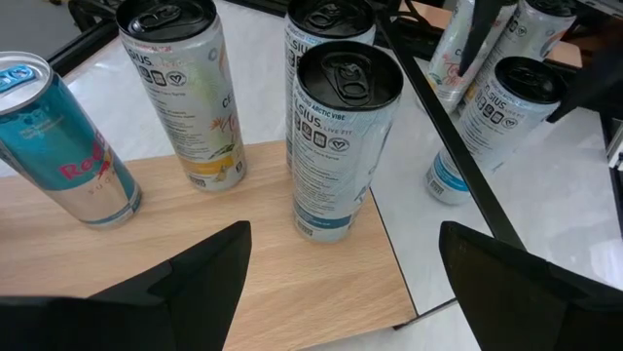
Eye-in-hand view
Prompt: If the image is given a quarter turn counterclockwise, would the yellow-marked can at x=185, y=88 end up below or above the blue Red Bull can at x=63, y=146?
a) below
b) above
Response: b) above

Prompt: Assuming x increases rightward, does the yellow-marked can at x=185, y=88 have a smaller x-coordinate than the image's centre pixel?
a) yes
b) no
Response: a) yes

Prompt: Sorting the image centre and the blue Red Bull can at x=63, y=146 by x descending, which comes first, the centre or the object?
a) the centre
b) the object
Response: a) the centre

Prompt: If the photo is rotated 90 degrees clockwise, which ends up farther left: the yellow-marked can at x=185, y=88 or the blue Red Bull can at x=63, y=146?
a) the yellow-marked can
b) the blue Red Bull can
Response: b) the blue Red Bull can

